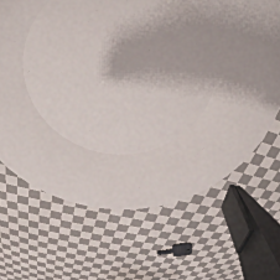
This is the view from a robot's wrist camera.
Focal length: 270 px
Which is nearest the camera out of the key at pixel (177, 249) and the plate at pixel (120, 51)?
The plate

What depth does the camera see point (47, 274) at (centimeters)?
Approx. 34.5 centimeters

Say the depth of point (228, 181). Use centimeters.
Approx. 25.8 centimeters

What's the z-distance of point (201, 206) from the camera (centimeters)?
Approx. 27.5 centimeters

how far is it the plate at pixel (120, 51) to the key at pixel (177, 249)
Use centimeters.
Approx. 23.6 centimeters

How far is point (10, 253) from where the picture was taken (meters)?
Approx. 0.317 meters

